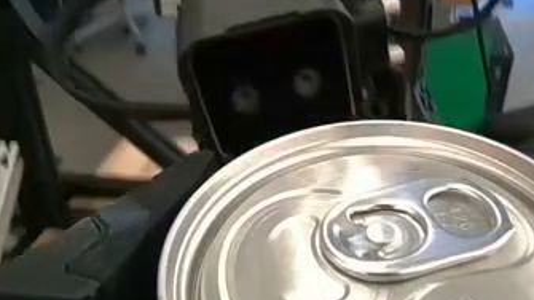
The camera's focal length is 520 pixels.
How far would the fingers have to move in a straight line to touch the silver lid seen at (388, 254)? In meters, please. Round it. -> 0.05 meters from the fingertips.
